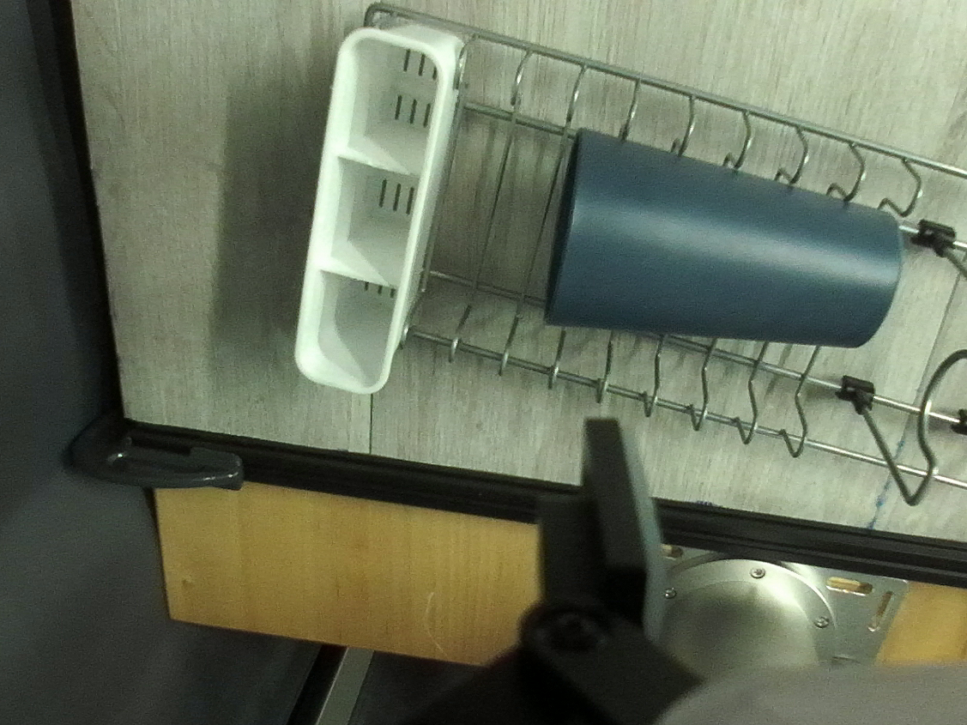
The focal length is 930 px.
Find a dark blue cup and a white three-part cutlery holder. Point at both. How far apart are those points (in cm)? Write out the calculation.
Dark blue cup: pixel (727, 244), depth: about 39.8 cm
White three-part cutlery holder: pixel (386, 207), depth: about 39.8 cm
Difference in the image plane: about 14.7 cm
Depth difference = 39.8 - 39.8 = 0.0 cm
Total distance = sqrt(difference in the image plane^2 + depth difference^2) = sqrt(14.7^2 + 0.0^2) = 14.7 cm
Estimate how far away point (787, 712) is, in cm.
7.7
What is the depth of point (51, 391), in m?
0.52
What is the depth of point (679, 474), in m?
0.55
